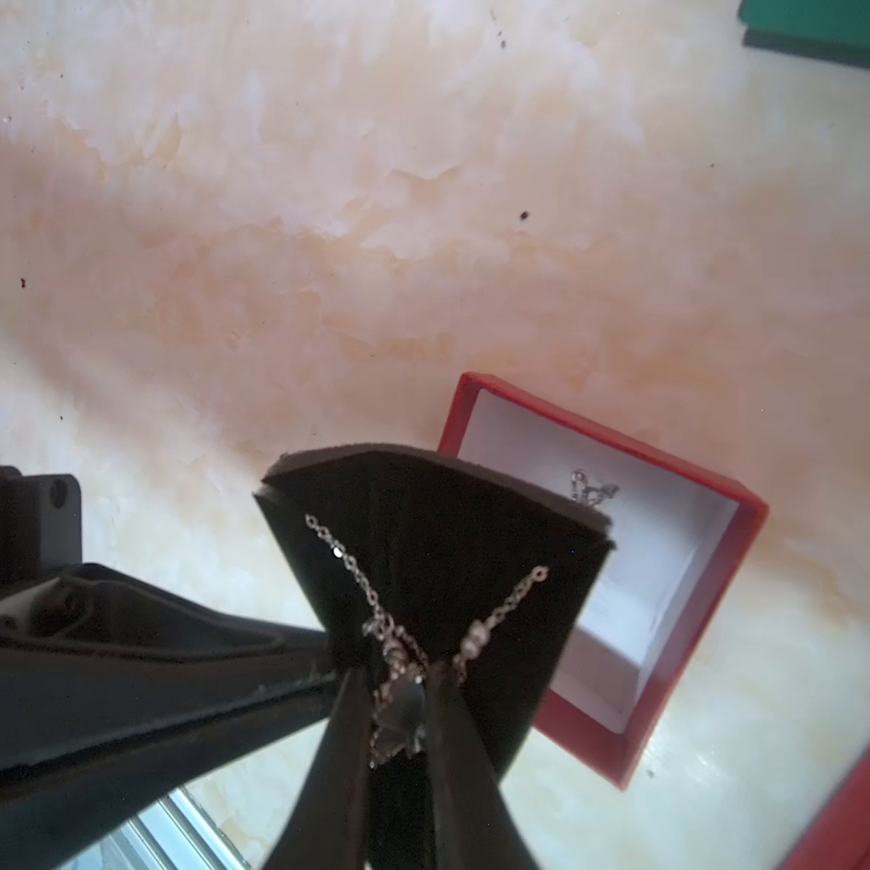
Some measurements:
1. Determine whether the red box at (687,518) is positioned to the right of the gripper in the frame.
Yes
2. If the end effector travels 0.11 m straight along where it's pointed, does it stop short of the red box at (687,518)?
No
